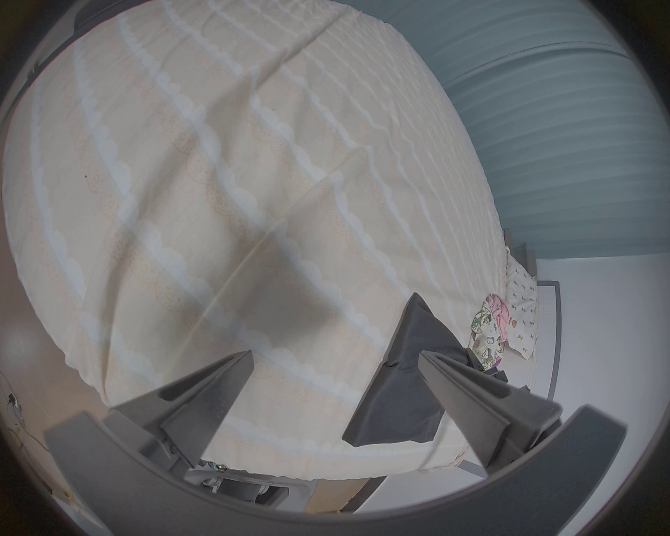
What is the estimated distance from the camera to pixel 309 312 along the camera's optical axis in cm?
16.5

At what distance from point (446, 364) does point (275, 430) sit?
169 mm

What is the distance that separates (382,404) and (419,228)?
0.888 feet

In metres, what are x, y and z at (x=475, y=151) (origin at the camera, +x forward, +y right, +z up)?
(0.747, 0.802, 0.660)

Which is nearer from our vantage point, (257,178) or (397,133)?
(257,178)

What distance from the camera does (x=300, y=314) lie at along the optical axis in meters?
0.16

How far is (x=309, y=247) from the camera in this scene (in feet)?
0.55

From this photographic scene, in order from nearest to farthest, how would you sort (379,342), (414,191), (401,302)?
(379,342), (401,302), (414,191)

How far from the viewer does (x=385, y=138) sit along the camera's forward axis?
241 millimetres

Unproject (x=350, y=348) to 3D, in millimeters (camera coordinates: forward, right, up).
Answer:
(191, 19, -89)

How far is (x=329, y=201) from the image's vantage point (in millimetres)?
181

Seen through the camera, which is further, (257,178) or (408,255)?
(408,255)

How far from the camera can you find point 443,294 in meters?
0.32

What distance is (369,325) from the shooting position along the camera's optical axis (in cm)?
20.8

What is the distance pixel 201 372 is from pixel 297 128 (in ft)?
0.71

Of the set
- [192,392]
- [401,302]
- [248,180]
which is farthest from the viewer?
[401,302]

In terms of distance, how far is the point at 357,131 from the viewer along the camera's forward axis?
20.8 centimetres

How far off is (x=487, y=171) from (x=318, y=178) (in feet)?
5.13

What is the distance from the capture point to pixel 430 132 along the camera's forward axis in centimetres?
36.0

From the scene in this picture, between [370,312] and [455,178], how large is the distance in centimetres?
48.3

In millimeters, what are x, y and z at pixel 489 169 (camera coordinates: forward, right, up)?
(977, 1160, 733)

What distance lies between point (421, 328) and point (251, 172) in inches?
10.94
